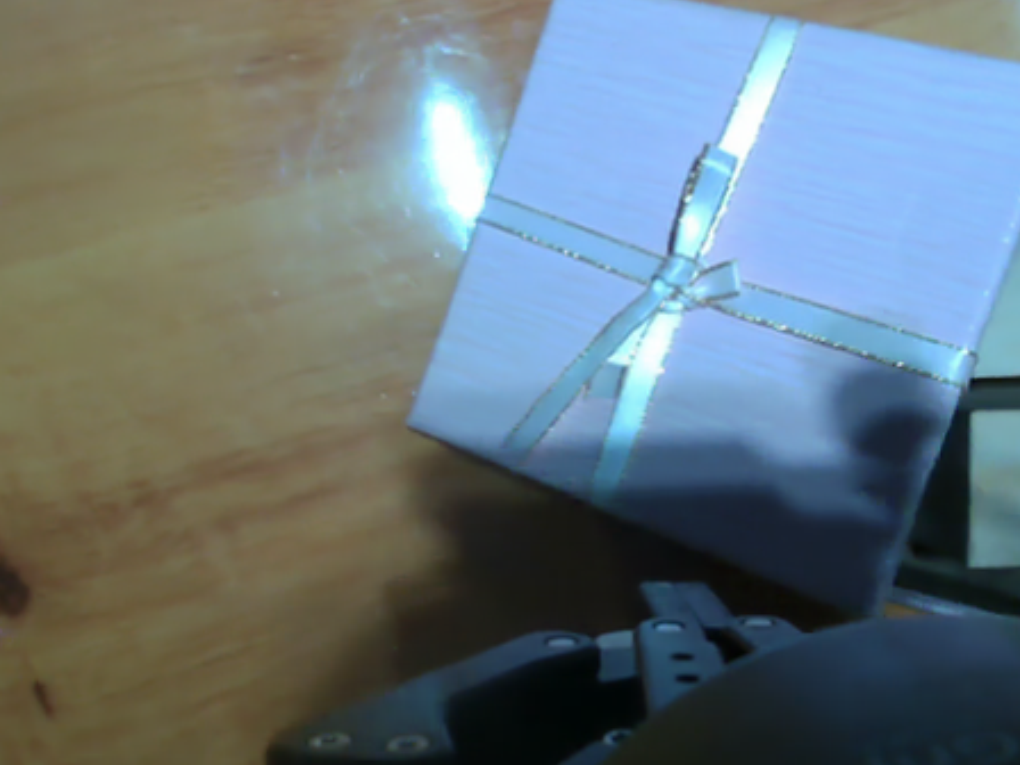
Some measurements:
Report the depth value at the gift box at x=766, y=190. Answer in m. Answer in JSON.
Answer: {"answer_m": 0.291}
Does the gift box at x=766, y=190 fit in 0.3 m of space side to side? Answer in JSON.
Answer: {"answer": true}
